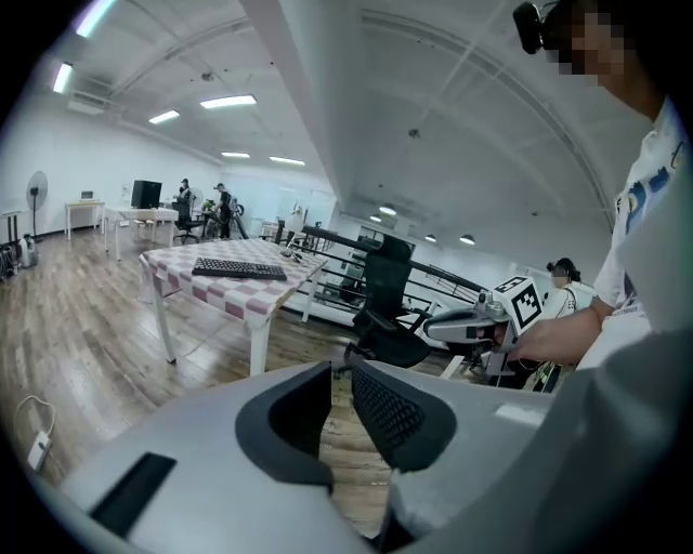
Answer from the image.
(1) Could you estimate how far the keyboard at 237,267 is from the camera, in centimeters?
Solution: 70.4 cm from the camera.
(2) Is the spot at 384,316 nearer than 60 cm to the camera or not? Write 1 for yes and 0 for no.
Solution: 0
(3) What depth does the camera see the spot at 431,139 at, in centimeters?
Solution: It's 203.7 cm away.
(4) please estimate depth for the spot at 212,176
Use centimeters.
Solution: Estimated at 484.0 cm.
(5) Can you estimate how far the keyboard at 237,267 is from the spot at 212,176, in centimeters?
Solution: They're about 752.6 cm apart.
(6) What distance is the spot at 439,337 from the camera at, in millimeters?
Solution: It's 233 mm away.
